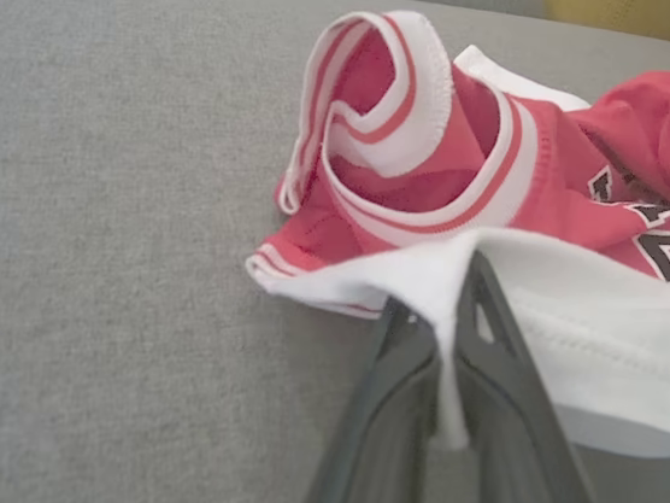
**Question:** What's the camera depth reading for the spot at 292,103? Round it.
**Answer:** 0.27 m

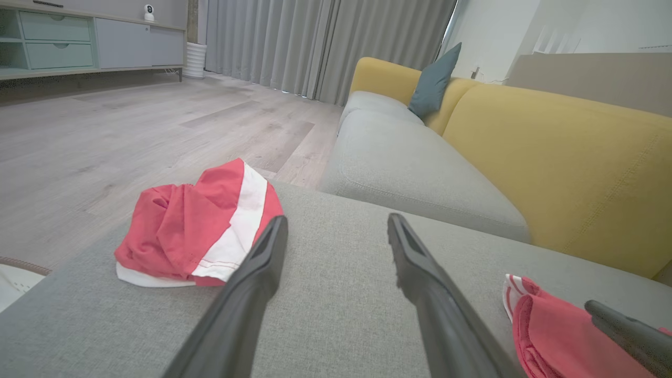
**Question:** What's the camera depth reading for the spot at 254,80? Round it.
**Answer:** 3.54 m

